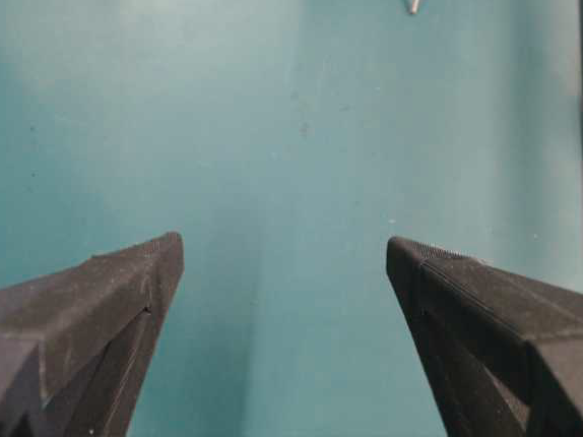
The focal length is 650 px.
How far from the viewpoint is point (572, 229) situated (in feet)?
0.748

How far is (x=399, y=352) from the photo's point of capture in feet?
0.689

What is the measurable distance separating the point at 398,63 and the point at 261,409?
13.6 cm

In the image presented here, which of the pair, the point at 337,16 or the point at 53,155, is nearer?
the point at 53,155

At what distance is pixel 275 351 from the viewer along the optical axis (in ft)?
0.680

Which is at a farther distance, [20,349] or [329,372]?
[329,372]

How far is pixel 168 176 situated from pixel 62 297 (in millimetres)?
115

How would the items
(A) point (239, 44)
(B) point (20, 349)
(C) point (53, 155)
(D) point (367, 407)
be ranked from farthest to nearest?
(A) point (239, 44) → (C) point (53, 155) → (D) point (367, 407) → (B) point (20, 349)

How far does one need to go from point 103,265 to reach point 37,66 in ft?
0.427

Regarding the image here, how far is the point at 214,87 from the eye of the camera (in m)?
0.237

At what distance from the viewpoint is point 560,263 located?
0.733 ft

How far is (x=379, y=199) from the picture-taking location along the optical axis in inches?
8.94

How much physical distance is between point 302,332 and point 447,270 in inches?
3.57

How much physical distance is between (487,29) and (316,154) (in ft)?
0.287

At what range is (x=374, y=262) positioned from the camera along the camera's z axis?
0.720ft

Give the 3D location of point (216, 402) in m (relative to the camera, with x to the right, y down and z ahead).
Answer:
(-0.023, 0.057, 0.200)

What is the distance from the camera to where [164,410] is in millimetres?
198

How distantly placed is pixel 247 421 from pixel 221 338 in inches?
1.05

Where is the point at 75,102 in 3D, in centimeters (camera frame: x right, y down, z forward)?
(-7.8, -4.2, 23.1)

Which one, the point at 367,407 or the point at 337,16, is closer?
the point at 367,407

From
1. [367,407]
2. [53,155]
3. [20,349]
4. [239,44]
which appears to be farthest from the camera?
[239,44]

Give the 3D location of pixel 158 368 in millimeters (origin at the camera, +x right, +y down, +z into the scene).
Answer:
(-42, 47, 203)

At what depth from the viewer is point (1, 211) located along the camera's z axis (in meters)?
0.215
